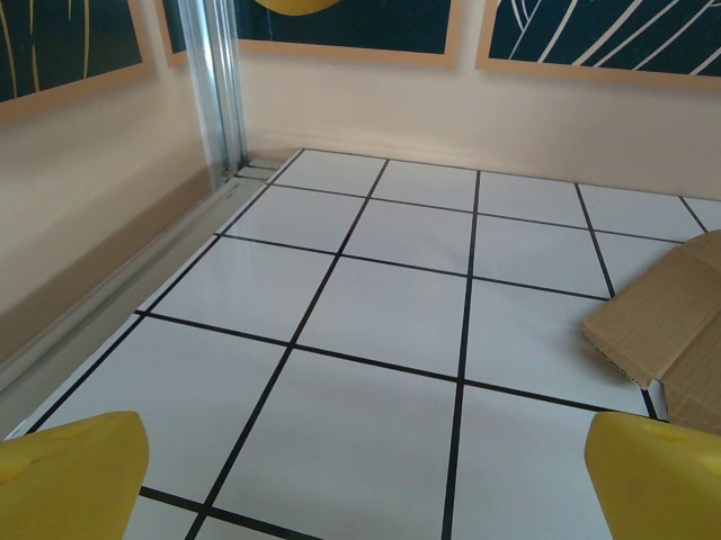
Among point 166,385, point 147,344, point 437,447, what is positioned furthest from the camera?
point 147,344

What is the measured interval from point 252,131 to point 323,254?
10.07 inches

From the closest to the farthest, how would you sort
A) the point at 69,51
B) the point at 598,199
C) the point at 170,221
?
the point at 69,51 < the point at 598,199 < the point at 170,221

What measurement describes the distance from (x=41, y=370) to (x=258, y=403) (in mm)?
131

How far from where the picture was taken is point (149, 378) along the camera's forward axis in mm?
242

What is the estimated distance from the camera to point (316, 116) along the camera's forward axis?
1.624 ft

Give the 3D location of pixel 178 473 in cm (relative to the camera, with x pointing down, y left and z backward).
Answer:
(9.1, 8.1, -19.9)

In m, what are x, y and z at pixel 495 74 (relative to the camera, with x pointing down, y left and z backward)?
(-0.191, -0.132, -0.426)

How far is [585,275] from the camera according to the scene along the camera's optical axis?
33.2 cm

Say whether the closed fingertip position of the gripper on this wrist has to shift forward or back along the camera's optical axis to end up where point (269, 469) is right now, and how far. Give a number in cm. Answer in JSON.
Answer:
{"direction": "forward", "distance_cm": 10.8}

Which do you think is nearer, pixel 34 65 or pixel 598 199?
pixel 34 65

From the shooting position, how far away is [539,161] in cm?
46.1

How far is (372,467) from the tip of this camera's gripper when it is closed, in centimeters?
12.4

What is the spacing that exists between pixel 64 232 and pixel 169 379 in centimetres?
18.3

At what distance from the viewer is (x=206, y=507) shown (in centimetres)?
18.7

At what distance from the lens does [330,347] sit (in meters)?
0.265

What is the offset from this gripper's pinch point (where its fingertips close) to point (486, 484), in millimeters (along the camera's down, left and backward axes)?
(61, -56, -105)

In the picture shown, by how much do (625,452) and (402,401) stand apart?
160 mm

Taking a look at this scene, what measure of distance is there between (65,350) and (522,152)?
17.01 inches

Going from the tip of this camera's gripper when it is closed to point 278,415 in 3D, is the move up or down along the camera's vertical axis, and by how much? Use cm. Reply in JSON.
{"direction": "down", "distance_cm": 3.9}

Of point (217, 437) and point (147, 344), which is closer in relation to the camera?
point (217, 437)

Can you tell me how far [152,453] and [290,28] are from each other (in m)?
0.413

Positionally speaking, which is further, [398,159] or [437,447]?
[398,159]

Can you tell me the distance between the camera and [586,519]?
18.7 cm

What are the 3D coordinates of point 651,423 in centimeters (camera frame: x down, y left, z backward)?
(2.9, -5.5, -8.3)

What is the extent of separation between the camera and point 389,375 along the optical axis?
249 millimetres

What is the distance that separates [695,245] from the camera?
35.1cm
